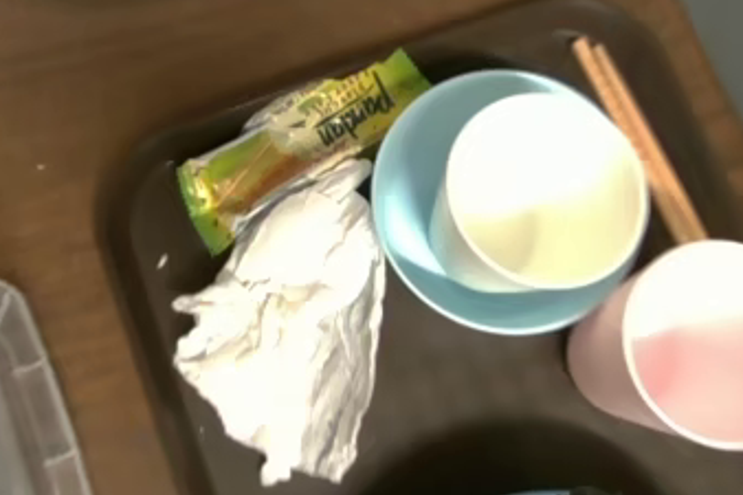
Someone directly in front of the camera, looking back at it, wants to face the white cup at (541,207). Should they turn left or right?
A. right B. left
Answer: B.
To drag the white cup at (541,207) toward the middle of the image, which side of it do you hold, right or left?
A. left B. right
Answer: A.
